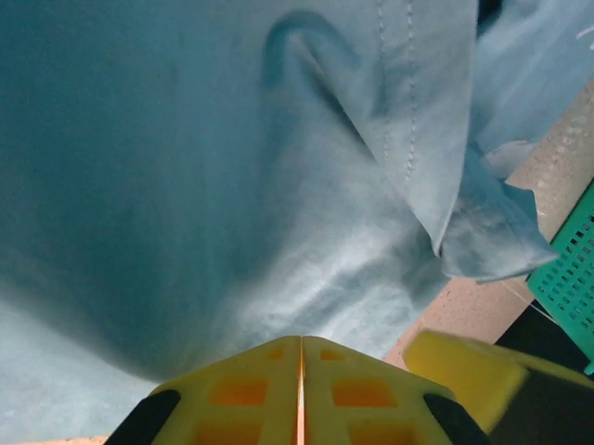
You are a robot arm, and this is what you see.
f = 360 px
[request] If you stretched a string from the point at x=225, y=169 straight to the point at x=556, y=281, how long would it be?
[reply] 456 mm
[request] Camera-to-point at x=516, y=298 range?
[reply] 483 mm
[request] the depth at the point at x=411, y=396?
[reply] 62 mm
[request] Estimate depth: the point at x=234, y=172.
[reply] 94 mm
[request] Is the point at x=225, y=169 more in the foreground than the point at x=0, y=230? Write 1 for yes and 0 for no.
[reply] 0
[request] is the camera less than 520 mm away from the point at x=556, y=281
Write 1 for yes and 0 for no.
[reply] 1
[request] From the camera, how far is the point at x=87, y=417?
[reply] 108 mm
